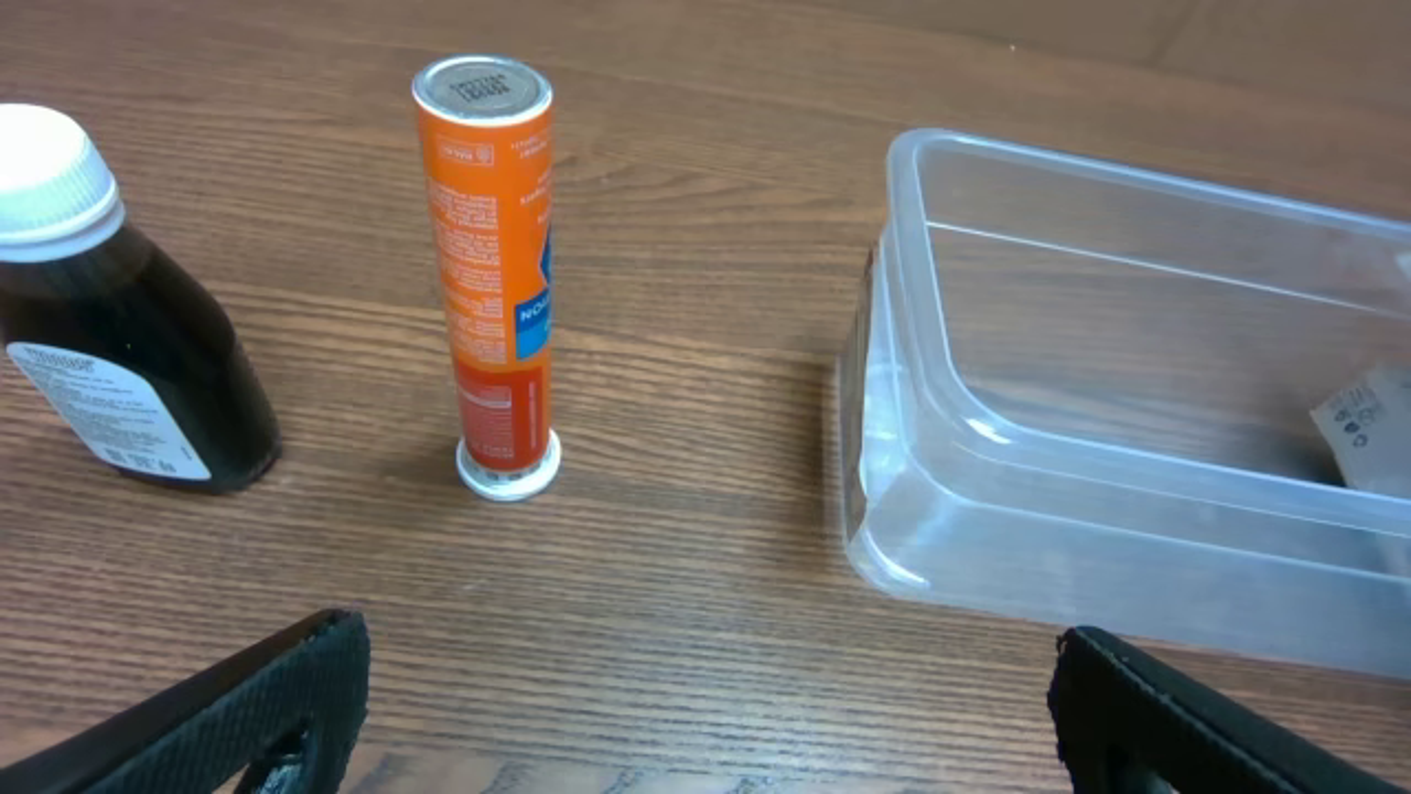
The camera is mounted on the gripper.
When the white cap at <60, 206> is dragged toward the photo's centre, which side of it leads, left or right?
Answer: Right.
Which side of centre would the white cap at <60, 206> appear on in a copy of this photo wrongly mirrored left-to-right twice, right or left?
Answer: Left.
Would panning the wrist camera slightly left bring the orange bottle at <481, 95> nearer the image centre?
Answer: Yes.
